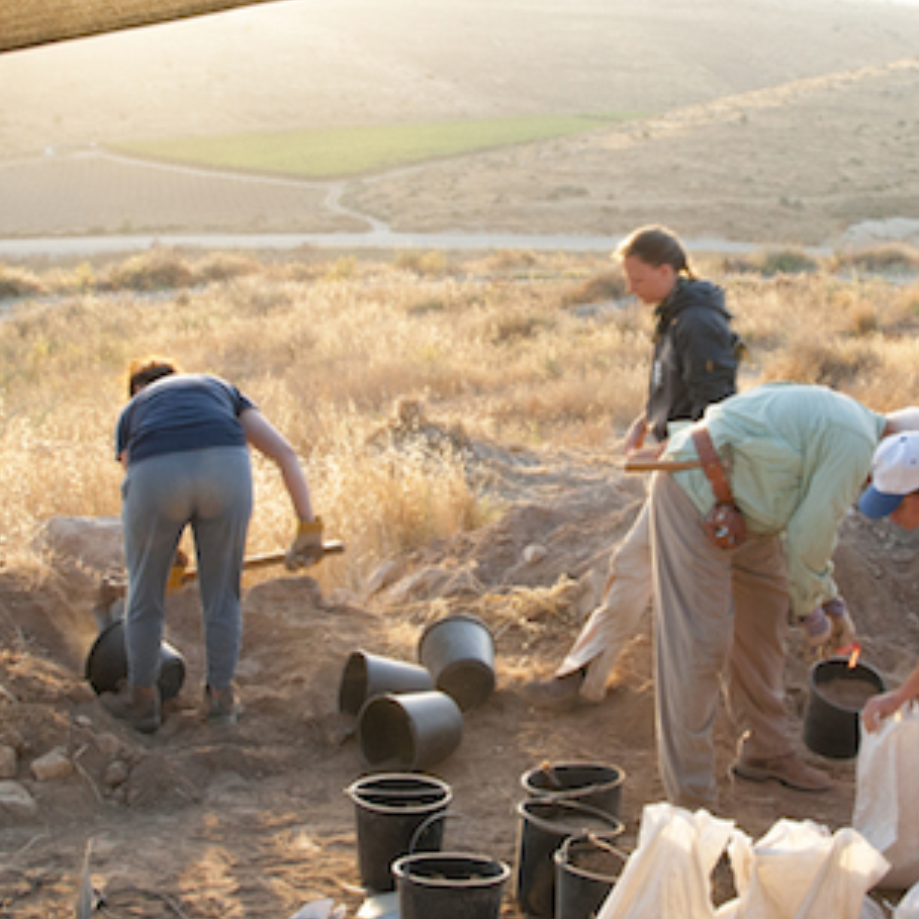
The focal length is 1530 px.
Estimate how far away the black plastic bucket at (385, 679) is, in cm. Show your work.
Edge pixels: (337, 707), (430, 673)
Real size ≈ 40.0 cm
Apparent size = √((430 − 337)² + (707 − 673)²) = 99 px
Distance from the camera = focal length × real size / apparent size = 1530 × 40.0 / 99 = 618.2 cm
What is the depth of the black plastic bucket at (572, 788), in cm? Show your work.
Edge pixels: (521, 774), (622, 793)
Real size ≈ 35.2 cm
Apparent size = √((622 − 521)² + (793 − 774)²) = 103 px
Distance from the camera = focal length × real size / apparent size = 1530 × 35.2 / 103 = 522.9 cm
